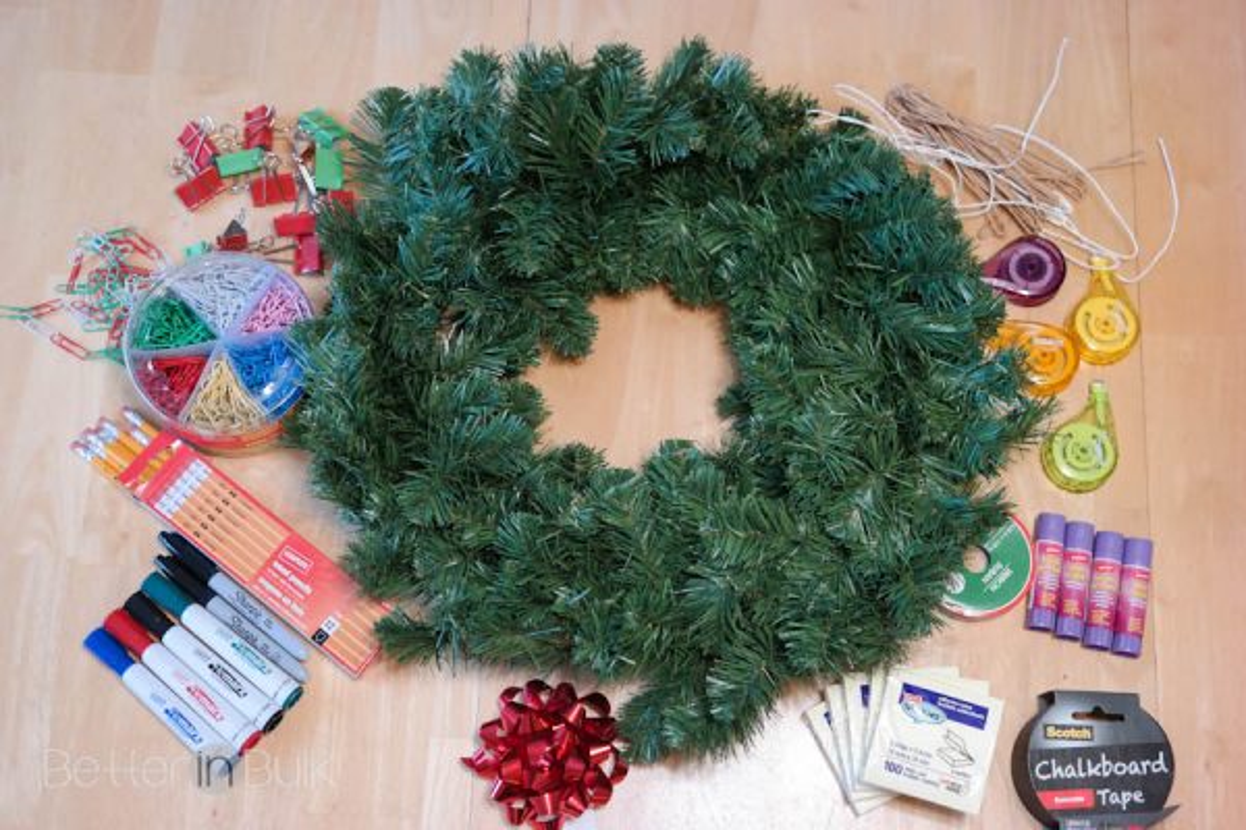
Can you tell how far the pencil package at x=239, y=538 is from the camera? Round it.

112 centimeters

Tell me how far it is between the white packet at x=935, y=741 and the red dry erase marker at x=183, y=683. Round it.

45 centimeters

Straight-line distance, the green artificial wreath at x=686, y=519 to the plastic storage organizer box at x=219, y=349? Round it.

30 centimeters

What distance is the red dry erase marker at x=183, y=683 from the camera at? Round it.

111 centimeters

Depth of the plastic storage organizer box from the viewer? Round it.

110 centimeters

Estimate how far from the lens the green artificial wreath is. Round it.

105 centimeters

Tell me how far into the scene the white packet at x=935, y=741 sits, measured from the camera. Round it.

109 centimeters

